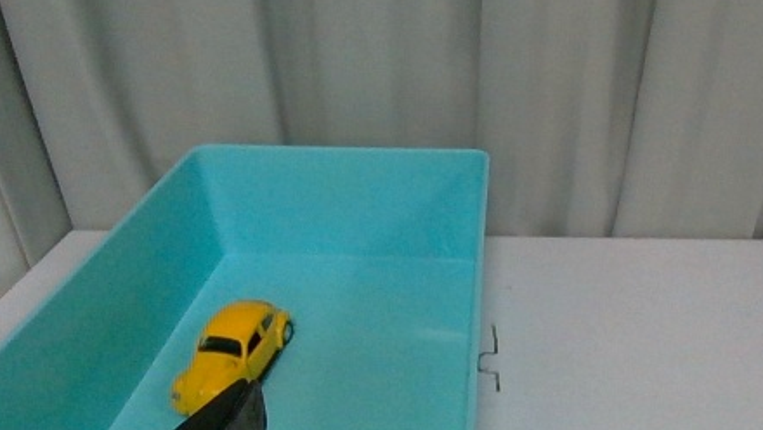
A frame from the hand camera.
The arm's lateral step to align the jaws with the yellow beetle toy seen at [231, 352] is 0.152 metres to the left.
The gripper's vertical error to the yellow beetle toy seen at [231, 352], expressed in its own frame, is 0.199 metres down.
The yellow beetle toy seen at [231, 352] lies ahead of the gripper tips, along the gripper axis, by 0.250 metres.
